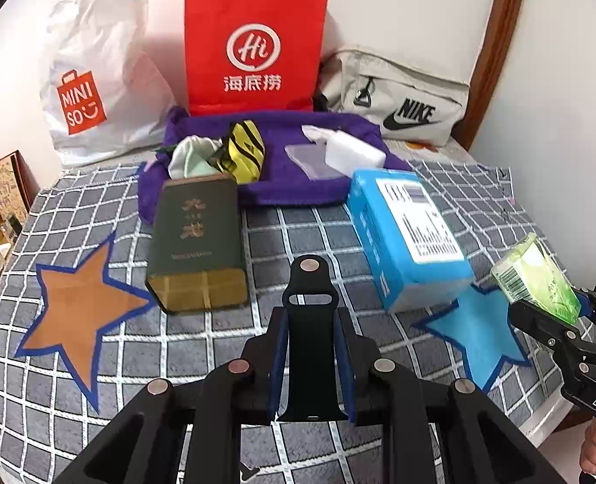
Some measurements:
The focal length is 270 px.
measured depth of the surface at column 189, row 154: 27 centimetres
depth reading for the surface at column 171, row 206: 22 centimetres
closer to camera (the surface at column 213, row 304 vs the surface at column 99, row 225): the surface at column 213, row 304
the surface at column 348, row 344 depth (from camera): 9 centimetres
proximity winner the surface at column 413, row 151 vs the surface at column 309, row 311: the surface at column 309, row 311
